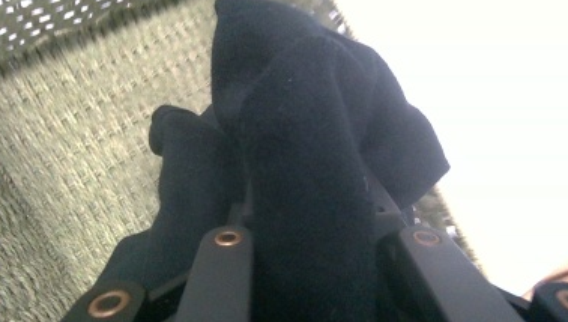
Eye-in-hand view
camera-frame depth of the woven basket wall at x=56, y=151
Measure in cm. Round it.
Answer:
25 cm
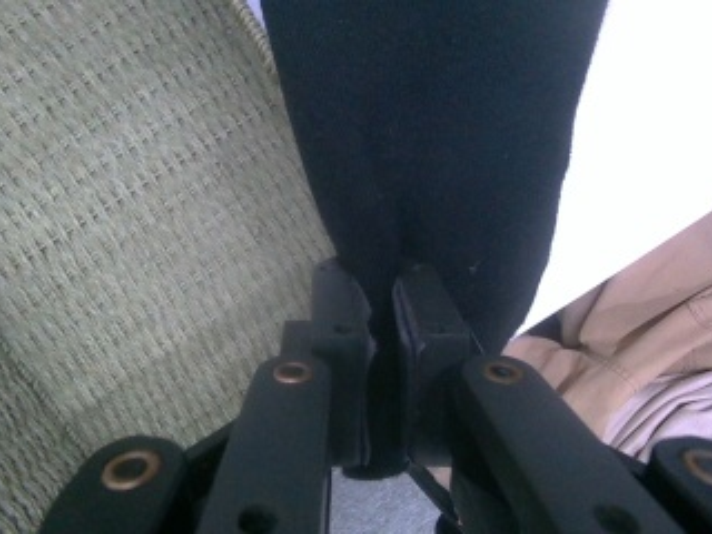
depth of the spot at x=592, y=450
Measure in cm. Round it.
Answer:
6 cm
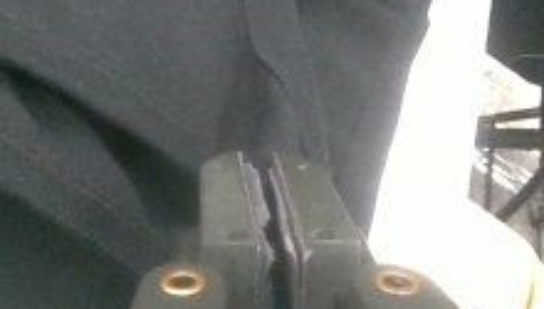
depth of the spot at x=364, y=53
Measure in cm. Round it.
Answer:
23 cm
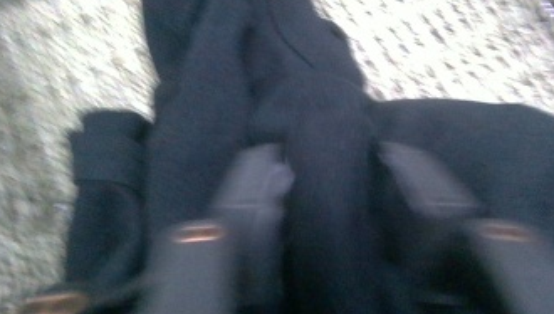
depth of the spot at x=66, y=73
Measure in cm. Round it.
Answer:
17 cm
